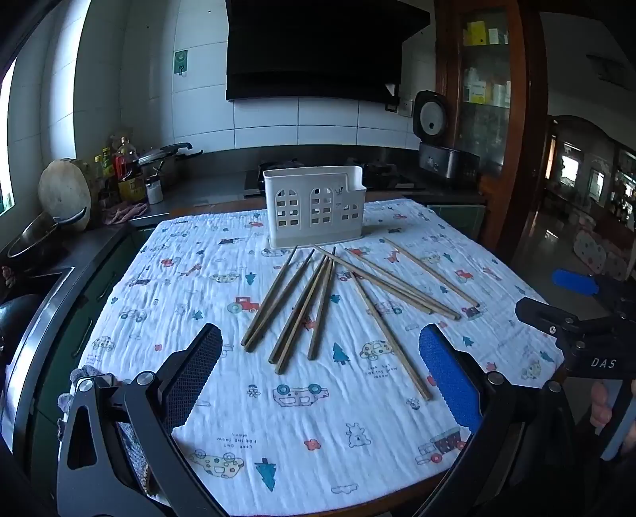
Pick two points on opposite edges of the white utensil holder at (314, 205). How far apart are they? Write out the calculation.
True size: about 18.8 cm
Edges: (267, 209), (364, 201)
Size in pixels = sqrt((364 - 267)^2 + (209 - 201)^2) = 97 px
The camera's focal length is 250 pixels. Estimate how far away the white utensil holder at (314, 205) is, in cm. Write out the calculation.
Depth = focal length * true size / size in pixels = 250 * 18.8 / 97 = 48.5 cm
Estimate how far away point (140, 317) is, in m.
0.286
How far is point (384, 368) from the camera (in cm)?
24.6
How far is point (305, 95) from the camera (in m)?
1.007
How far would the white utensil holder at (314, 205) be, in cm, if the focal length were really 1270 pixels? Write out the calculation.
Depth = focal length * true size / size in pixels = 1270 * 18.8 / 97 = 246.1 cm
